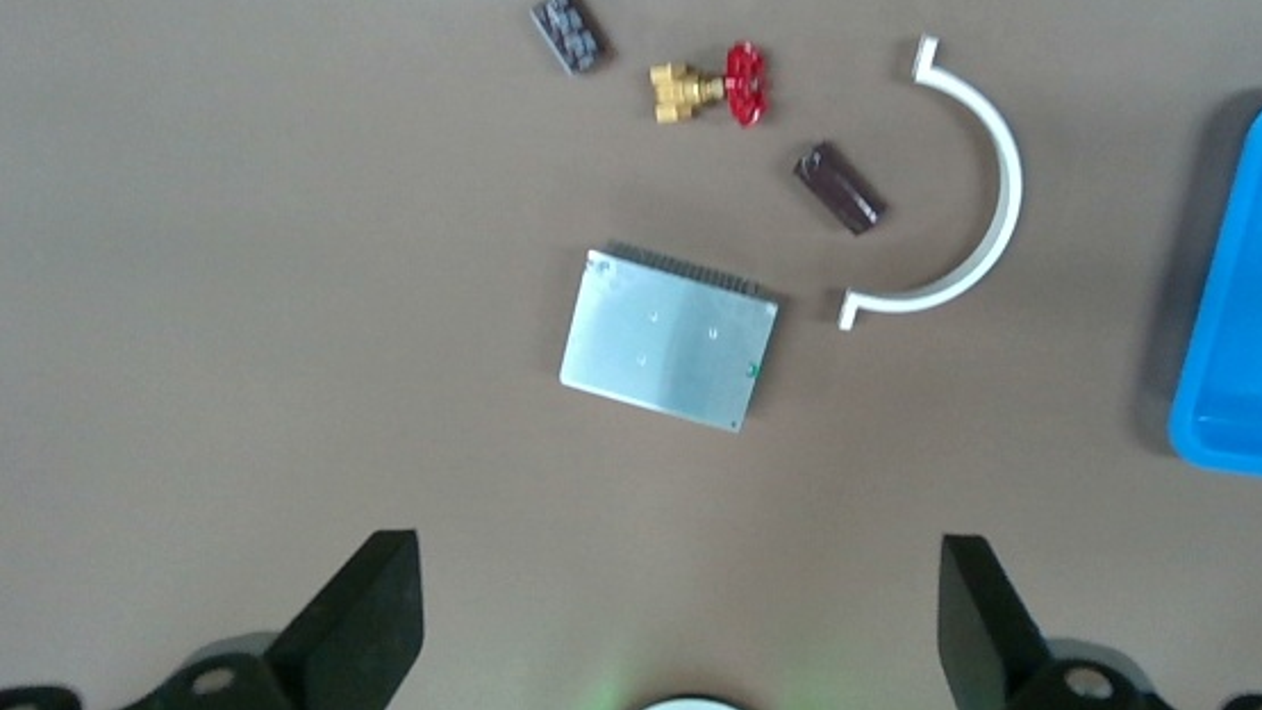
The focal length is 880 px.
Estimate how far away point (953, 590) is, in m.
0.142
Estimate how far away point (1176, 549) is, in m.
0.657
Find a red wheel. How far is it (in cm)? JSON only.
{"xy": [744, 80], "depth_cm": 54.0}
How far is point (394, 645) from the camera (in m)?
0.142
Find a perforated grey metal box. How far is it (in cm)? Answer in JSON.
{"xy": [669, 335], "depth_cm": 59.5}
